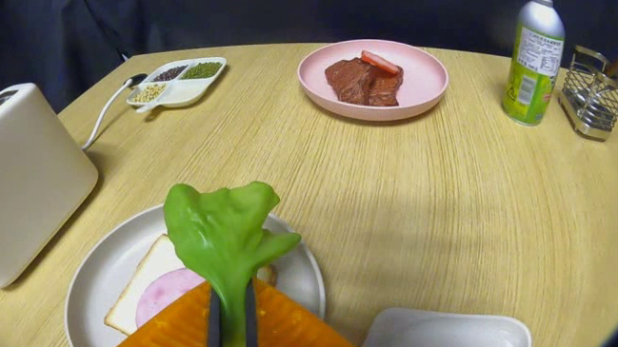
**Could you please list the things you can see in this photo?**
There is a plate with bread and a pink slice of ham, a green leafy item held by the gripper, a pink plate of brown meat-like pieces, a divided white dish, a green and silver can, a white appliance, a metal wire rack and a white tray.

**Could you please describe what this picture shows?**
A gripper with orange fingers holds a green leafy item over a plate with bread and a pink slice, with other food and dishes set around the table.

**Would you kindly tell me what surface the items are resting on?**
They are resting on a light wood-grain table.

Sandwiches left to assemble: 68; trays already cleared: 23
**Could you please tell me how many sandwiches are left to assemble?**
68 sandwiches

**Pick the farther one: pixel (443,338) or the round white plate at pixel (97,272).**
the round white plate at pixel (97,272)

